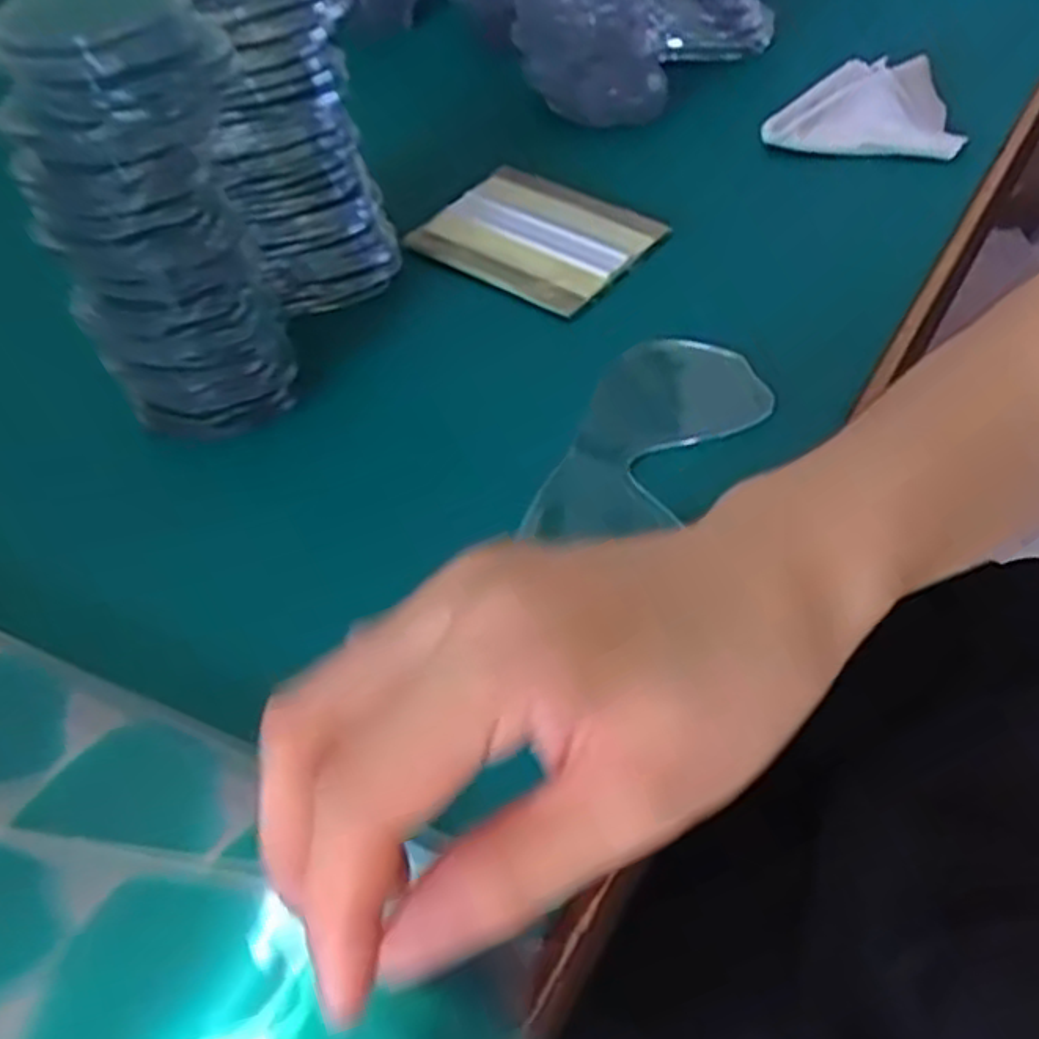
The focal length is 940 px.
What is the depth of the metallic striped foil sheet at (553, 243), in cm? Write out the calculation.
Edges: (406, 246), (668, 230)
Real size: about 12.2 cm
Size in the image = sqrt((668 - 406)^2 + (246 - 230)^2) = 262 px
Depth = focal length * real size / size in the image = 940 * 12.2 / 262 = 43.8 cm
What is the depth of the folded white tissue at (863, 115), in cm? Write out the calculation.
Edges: (760, 129), (966, 138)
Real size: about 10.1 cm
Size in the image = sqrt((966 - 760)^2 + (138 - 129)^2) = 206 px
Depth = focal length * real size / size in the image = 940 * 10.1 / 206 = 46.1 cm
